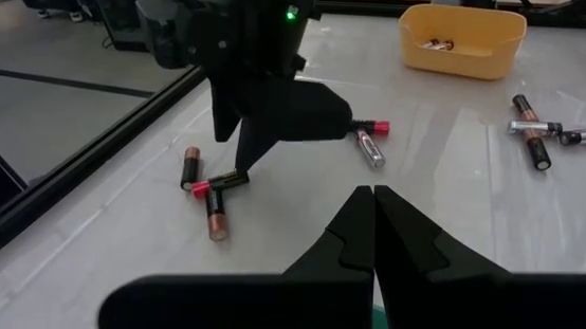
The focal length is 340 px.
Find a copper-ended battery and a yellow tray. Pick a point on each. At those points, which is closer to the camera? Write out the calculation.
Copper-ended battery: pixel (539, 156), depth: about 31.0 cm
Yellow tray: pixel (486, 32), depth: about 48.3 cm
Comparison: 31.0 < 48.3
Answer: copper-ended battery
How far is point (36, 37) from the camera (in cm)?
292.0
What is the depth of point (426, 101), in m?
0.411
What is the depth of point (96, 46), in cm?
272.5
